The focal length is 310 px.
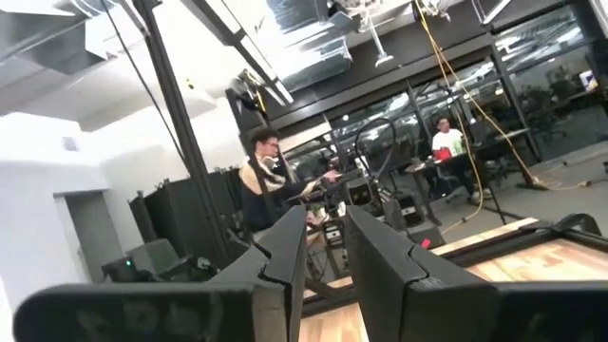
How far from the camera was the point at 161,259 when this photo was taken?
2.788 metres

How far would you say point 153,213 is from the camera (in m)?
3.672

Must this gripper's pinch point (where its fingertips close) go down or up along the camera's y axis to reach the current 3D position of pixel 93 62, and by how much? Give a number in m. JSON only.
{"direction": "up", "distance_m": 0.945}

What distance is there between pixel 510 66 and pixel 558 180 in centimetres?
167.4

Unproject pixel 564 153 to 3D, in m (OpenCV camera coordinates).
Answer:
(3.541, -0.204, 4.117)

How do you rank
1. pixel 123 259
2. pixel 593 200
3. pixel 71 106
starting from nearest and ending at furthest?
pixel 123 259
pixel 593 200
pixel 71 106

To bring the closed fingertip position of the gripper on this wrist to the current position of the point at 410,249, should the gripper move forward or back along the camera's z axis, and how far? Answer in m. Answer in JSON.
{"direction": "back", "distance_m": 0.037}

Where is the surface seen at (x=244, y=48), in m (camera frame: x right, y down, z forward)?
(-0.475, -0.990, 2.551)

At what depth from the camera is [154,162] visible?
3.864 meters

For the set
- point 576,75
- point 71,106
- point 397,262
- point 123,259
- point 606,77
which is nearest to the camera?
point 397,262

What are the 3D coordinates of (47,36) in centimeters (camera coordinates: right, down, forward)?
(-179.6, -93.3, 216.2)

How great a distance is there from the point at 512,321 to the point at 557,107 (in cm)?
533.6

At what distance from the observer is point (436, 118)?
174.62 inches

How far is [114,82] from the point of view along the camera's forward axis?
11.506ft

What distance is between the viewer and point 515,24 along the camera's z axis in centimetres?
416.9

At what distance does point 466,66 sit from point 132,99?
4.545 meters

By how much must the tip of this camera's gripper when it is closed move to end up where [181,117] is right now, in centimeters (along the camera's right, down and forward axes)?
(-31.2, -14.8, 66.6)

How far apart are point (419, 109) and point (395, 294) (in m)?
4.794

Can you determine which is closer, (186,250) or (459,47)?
(186,250)

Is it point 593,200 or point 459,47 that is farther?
point 459,47

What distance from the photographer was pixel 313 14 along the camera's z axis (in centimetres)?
317.1

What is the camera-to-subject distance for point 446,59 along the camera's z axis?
14.364 feet

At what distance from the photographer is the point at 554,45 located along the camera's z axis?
410.9 centimetres

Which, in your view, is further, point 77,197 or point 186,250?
point 77,197

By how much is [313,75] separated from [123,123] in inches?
103.31

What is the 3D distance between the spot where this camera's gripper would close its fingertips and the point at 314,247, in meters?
1.777

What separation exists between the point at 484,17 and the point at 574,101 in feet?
5.329
